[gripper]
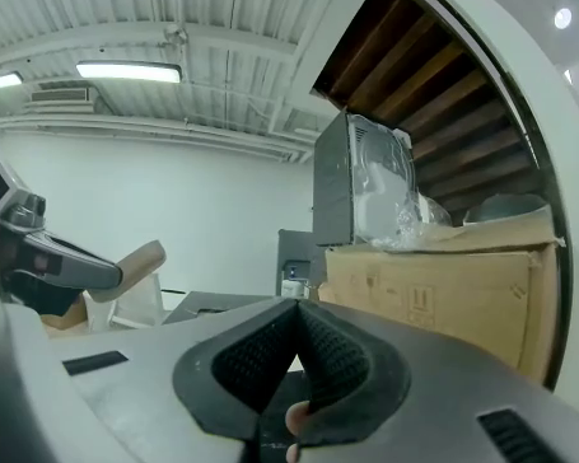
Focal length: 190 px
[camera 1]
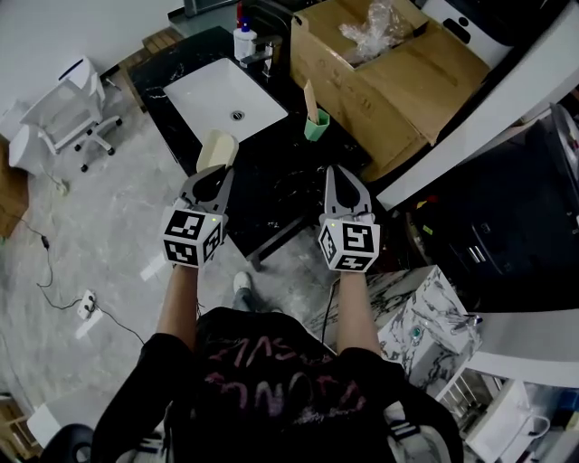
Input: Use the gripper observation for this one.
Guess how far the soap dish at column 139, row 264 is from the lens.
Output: 19 cm
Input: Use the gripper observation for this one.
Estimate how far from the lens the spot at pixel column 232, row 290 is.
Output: 249 cm
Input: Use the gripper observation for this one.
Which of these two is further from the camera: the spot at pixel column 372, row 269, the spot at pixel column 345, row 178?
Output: the spot at pixel column 345, row 178
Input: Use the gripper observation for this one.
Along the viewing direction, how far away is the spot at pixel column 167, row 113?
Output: 222 cm
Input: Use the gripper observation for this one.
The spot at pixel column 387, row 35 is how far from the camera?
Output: 88 cm
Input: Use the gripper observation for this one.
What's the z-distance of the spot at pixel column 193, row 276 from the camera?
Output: 238 cm
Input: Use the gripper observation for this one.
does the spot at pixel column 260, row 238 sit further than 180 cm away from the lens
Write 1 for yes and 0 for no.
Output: 1
